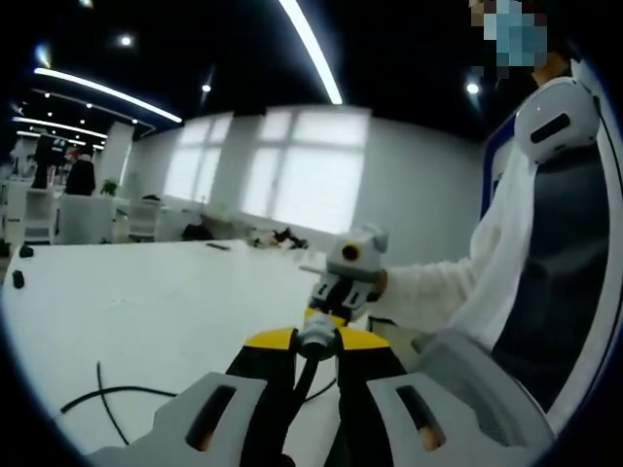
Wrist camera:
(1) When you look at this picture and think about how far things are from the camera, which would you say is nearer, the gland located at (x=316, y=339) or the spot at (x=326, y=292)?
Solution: gland located at (x=316, y=339)
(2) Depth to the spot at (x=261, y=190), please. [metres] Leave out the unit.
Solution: 2.73
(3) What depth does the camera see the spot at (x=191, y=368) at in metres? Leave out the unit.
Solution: 0.28
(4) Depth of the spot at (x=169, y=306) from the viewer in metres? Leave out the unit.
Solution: 0.45
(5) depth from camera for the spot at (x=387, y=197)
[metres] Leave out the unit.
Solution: 2.30
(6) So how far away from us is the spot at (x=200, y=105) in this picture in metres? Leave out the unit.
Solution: 2.95
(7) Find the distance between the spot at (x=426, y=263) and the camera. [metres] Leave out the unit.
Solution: 2.18
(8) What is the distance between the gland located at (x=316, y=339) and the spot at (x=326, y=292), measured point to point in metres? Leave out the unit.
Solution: 0.18
